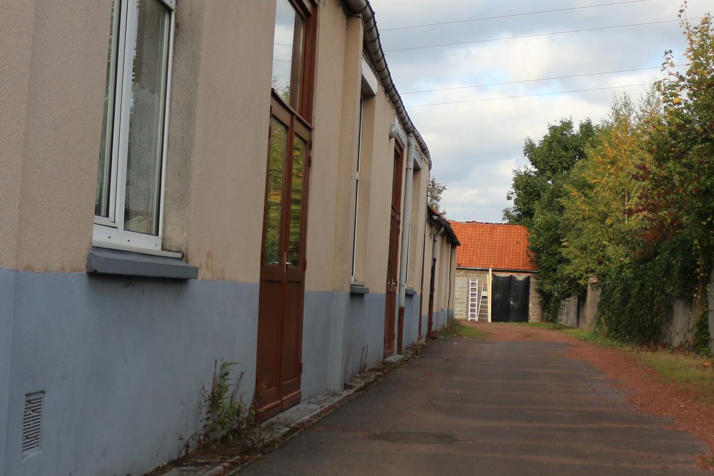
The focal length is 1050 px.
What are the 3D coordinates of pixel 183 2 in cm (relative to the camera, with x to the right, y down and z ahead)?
(-112, -154, 726)

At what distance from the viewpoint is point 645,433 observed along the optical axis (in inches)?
364

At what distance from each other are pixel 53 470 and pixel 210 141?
117 inches

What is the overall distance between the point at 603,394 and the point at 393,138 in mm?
6470

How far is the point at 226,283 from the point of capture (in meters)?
8.00

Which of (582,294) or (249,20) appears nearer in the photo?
(249,20)

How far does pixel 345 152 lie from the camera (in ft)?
43.6

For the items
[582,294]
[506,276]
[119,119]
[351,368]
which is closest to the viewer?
[119,119]

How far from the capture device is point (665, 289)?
920 inches

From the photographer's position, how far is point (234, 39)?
315 inches

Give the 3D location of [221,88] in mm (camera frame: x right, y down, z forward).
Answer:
(-935, -1050, 7723)

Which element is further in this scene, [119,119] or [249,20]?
[249,20]

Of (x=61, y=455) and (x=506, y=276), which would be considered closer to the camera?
(x=61, y=455)

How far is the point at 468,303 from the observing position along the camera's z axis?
5936 cm

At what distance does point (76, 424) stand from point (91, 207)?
42.8 inches

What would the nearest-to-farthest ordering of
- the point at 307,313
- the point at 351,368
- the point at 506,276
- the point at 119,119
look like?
the point at 119,119 < the point at 307,313 < the point at 351,368 < the point at 506,276

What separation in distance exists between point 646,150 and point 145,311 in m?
16.2

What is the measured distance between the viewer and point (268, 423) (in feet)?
30.4

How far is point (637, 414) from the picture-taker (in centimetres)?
1081

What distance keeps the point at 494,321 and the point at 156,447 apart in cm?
5359

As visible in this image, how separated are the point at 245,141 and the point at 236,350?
1639 millimetres

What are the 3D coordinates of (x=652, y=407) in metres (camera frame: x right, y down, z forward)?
(3.36, 1.93, 11.58)

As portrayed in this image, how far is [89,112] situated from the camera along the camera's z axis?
5.51 metres
